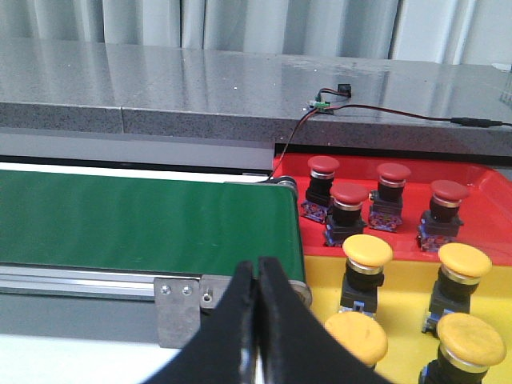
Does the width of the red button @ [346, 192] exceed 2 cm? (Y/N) Y
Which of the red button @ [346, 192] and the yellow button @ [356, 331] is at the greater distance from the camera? red button
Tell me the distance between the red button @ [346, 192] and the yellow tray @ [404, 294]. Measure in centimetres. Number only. 11.0
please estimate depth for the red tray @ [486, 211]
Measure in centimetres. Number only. 52.6
